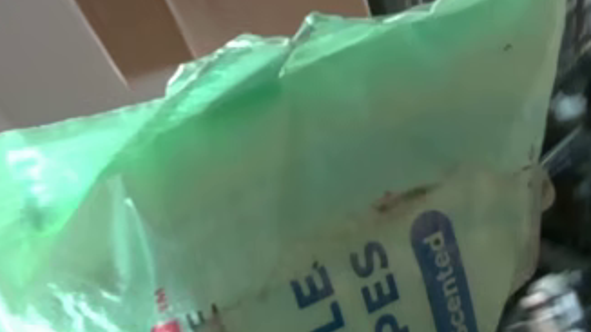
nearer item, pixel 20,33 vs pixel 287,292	pixel 287,292
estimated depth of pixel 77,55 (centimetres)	259
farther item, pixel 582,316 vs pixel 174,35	pixel 174,35
